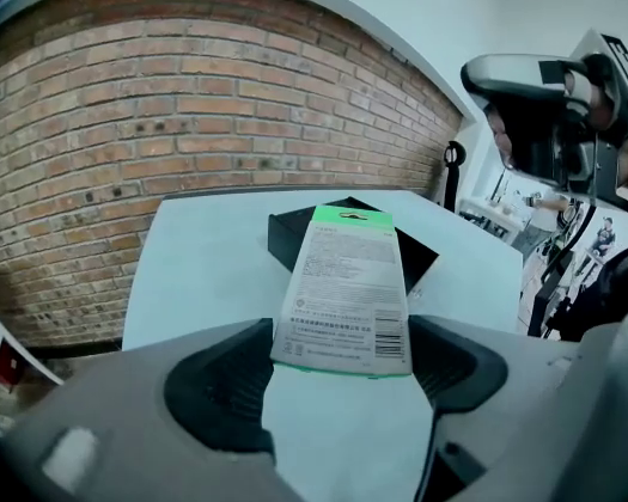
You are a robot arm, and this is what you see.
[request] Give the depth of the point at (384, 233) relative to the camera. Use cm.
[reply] 11.0
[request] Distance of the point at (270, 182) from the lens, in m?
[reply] 0.645
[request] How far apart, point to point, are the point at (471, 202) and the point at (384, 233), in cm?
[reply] 176.7
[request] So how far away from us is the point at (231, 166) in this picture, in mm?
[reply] 543
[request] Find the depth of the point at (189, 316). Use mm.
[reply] 222
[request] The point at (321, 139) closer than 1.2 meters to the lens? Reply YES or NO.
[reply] YES
